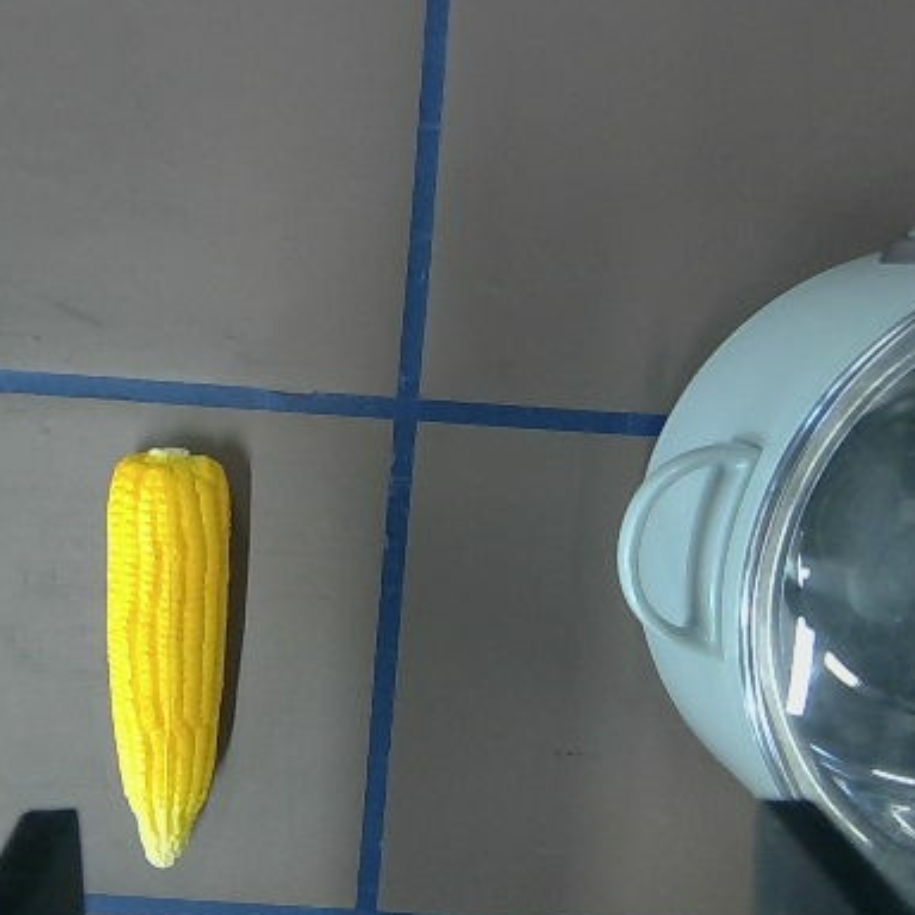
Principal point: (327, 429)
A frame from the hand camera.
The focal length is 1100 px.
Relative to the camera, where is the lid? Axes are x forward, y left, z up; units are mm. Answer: (443, -236, -63)
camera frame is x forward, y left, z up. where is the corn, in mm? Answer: (442, 63, -30)
